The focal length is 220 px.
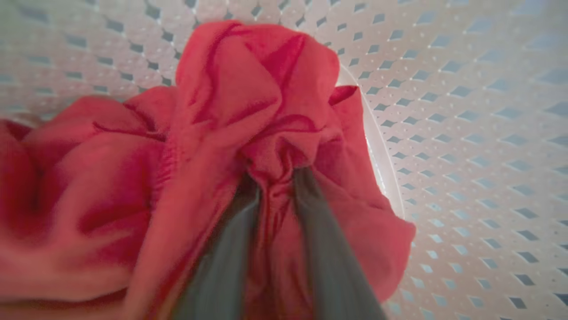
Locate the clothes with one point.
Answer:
(248, 89)

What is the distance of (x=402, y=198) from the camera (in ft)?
0.598

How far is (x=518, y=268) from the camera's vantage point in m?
0.113

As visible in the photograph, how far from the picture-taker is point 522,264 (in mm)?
112

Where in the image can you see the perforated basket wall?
(443, 89)

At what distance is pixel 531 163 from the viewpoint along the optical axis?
100mm

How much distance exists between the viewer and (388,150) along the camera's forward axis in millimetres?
176

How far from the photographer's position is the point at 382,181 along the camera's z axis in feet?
0.606

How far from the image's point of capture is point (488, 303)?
12.4cm

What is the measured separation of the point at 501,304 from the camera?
11.8 centimetres
